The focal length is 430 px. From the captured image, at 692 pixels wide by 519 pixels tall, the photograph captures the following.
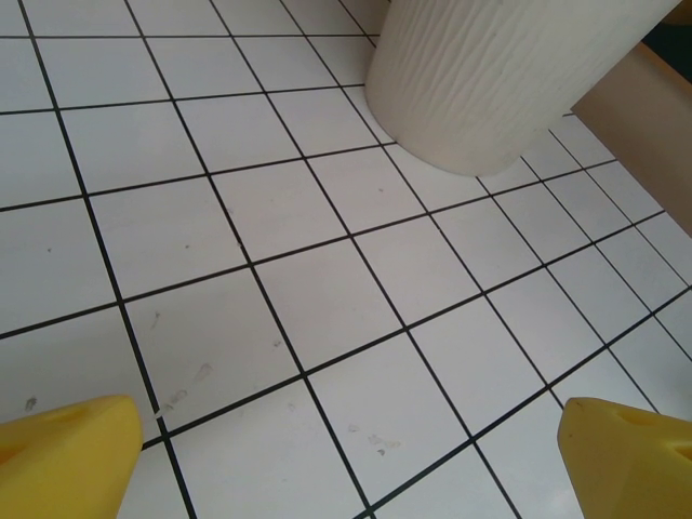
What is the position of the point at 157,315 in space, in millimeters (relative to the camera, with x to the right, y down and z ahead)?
(-134, 38, 306)

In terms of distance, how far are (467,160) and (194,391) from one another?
1.203 feet

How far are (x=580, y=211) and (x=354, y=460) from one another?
1.412 ft

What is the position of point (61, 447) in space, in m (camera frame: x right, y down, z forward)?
(-0.047, 0.031, 0.070)

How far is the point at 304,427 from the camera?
296 mm

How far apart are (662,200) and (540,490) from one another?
0.554 metres

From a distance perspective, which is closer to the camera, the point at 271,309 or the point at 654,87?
the point at 271,309

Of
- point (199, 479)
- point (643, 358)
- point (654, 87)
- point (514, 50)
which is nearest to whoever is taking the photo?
point (199, 479)

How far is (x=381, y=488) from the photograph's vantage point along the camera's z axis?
0.291 m

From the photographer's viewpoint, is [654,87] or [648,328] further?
[654,87]

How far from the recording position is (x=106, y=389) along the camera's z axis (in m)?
0.271

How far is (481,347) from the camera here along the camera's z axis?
0.379m

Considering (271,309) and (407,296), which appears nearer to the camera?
(271,309)

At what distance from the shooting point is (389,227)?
0.421 m

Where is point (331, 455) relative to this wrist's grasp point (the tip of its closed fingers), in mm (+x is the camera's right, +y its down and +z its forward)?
(-10, 99, 198)

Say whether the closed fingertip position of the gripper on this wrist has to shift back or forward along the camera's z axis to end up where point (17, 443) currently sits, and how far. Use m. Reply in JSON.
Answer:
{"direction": "back", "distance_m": 0.023}

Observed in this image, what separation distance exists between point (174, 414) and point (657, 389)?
44.5 cm

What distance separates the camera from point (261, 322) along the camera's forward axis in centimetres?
32.7

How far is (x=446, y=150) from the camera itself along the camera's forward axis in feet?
1.540

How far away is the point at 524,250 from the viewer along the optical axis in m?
0.466

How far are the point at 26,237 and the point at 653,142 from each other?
804mm

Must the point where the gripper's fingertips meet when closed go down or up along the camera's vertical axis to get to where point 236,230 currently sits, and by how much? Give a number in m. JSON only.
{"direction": "up", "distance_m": 0.061}

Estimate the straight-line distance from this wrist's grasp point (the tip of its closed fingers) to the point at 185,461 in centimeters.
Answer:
21.6

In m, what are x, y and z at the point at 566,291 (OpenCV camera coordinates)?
(0.236, 0.031, 0.453)

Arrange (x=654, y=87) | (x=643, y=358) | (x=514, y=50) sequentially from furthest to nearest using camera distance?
(x=654, y=87), (x=643, y=358), (x=514, y=50)

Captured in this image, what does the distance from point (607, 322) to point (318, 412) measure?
33.1 centimetres

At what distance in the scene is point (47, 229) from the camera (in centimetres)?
31.3
